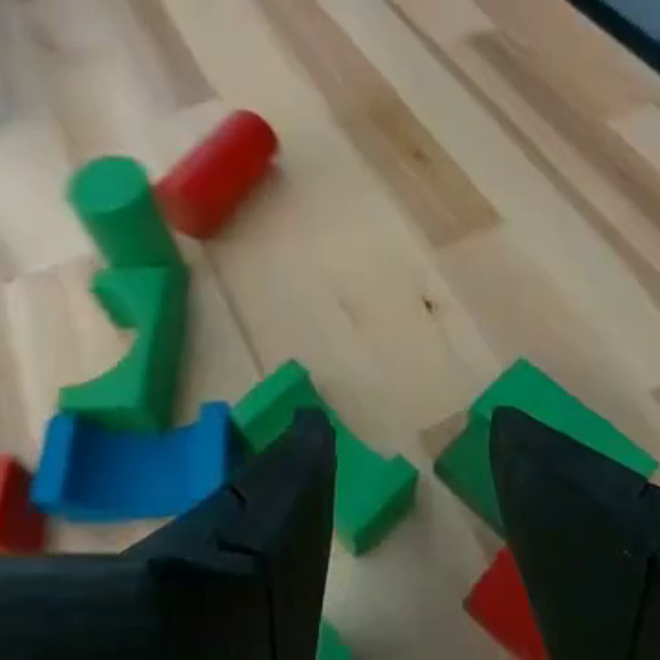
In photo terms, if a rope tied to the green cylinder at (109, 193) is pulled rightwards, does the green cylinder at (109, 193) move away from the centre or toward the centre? toward the centre
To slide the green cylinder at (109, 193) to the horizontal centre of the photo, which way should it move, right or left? right
